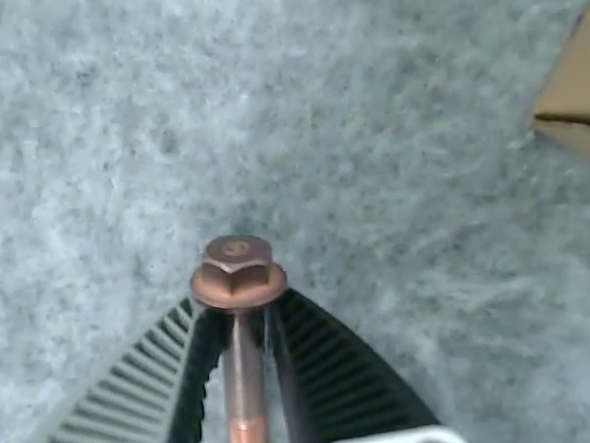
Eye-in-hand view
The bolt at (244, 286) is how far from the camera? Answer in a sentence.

The distance between the camera and the bolt at (244, 286) comes out to 11.2 cm.

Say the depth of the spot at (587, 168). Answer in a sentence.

The camera sees the spot at (587, 168) at a depth of 13.8 cm.

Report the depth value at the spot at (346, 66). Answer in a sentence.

The estimated depth of the spot at (346, 66) from the camera is 12.8 cm.

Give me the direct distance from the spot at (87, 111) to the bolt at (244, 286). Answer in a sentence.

distance from the spot at (87, 111) to the bolt at (244, 286) is roughly 5.8 cm

